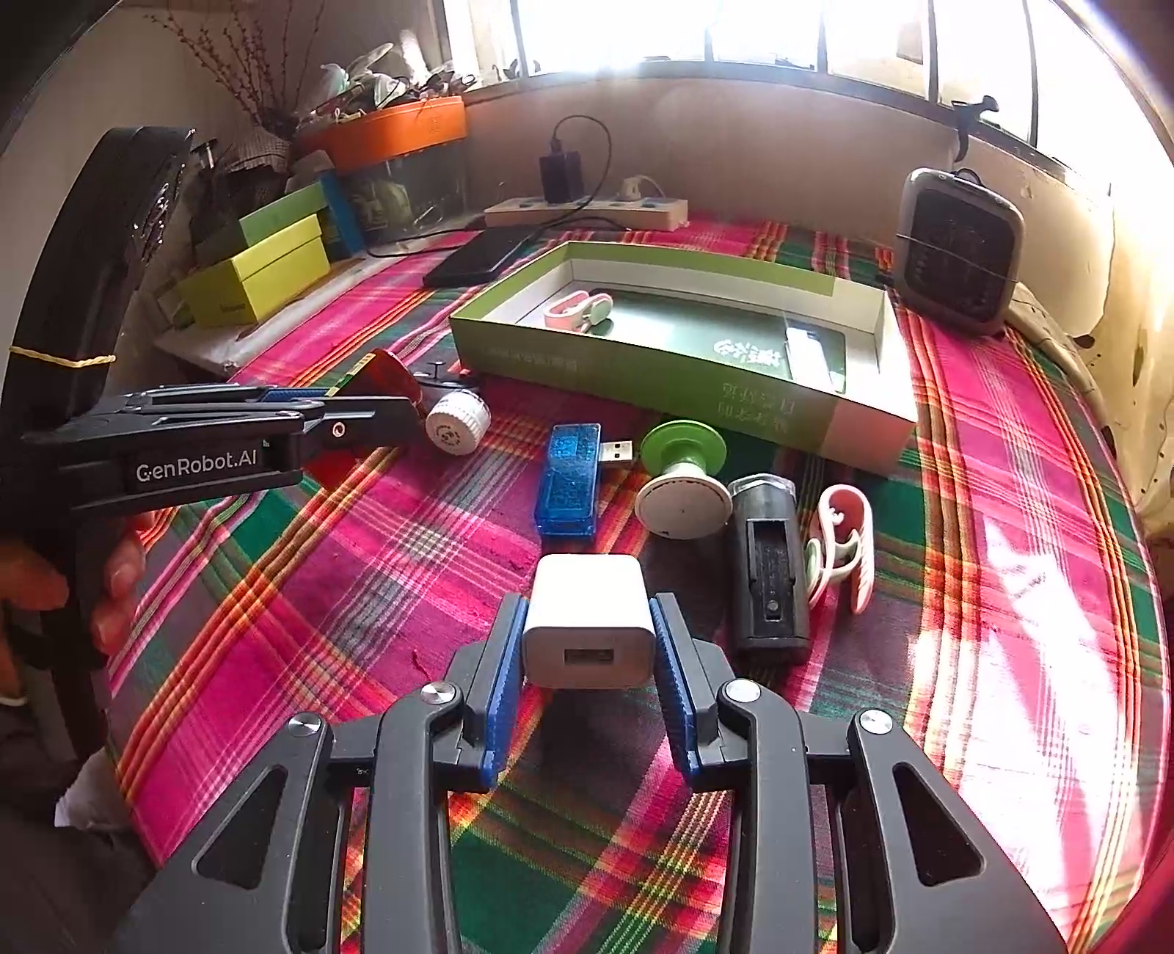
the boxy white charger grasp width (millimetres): 31
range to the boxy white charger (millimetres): 106
